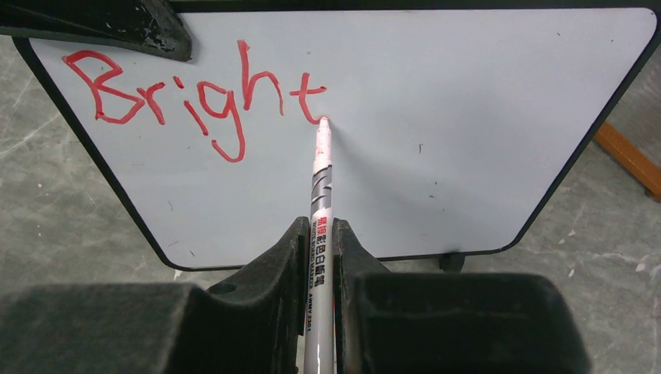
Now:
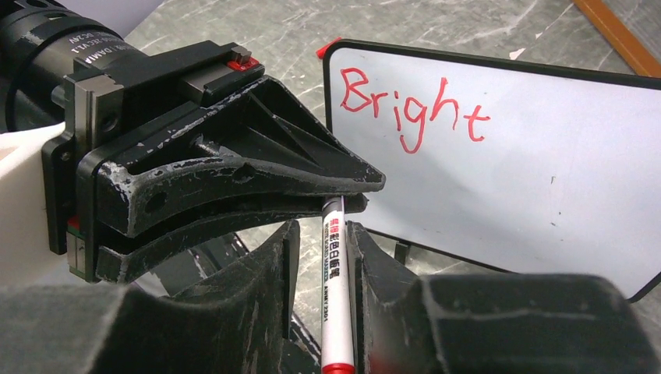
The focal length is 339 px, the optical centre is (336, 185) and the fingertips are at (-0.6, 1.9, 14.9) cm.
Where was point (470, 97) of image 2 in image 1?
[289, 64]
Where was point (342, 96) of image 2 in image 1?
[90, 102]
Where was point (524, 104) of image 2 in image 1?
[364, 58]
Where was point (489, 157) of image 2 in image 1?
[342, 139]
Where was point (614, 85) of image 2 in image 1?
[467, 10]
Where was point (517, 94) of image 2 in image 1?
[351, 46]
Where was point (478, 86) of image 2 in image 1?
[296, 44]
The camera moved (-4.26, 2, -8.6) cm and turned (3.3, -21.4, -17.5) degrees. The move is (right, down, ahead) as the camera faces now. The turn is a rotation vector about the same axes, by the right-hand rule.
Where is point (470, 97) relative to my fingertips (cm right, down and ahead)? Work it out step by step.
Same point in image 1: (289, 64)
Lens distortion: small
Without the rotation = (289, 64) rotated by (-3.3, 21.4, 17.5) degrees = (452, 92)
Parallax in x = 452 − 470 = -18 px
Pixels from centre = 452 − 336 = 116 px
Depth = (focal length × move right − pixels from centre × move ahead) ÷ parallax = (339 × (-4.26) − 116 × (-8.6)) ÷ (-18) = (-1444.14 − (-997.6)) ÷ (-18) = -446.54 ÷ (-18) = 24.8 cm
Right of the camera = (x − centre x) × depth ÷ focal length = (470 − 336) × 24.8 ÷ 339 = 9.8 cm
Down from the camera = (y − centre y) × depth ÷ focal length = (97 − 185) × 24.8 ÷ 339 = -6.4 cm
From the fingertips = (right, down, depth) − fingertips = (9.8, -6.4, 24.8) − (-0.6, 1.9, 14.9) = (10.4, -8.3, 9.9) cm
Between the fingers? no
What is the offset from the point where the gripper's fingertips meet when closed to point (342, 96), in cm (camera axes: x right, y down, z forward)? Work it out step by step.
Same point in image 1: (90, 102)
Lens distortion: small
Without the rotation = (90, 102) rotated by (-3.3, 21.4, 17.5) degrees = (274, 92)
Parallax in x = 274 − 342 = -68 px
Pixels from centre = 274 − 336 = -62 px
Depth = (focal length × move right − pixels from centre × move ahead) ÷ parallax = (339 × (-4.26) − (-62) × (-8.6)) ÷ (-68) = (-1444.14 − 533.2) ÷ (-68) = -1977.34 ÷ (-68) = 29.1 cm
Right of the camera = (x − centre x) × depth ÷ focal length = (342 − 336) × 29.1 ÷ 339 = 0.5 cm
Down from the camera = (y − centre y) × depth ÷ focal length = (96 − 185) × 29.1 ÷ 339 = -7.6 cm
From the fingertips = (right, down, depth) − fingertips = (0.5, -7.6, 29.1) − (-0.6, 1.9, 14.9) = (1.1, -9.5, 14.2) cm
Between the fingers? no
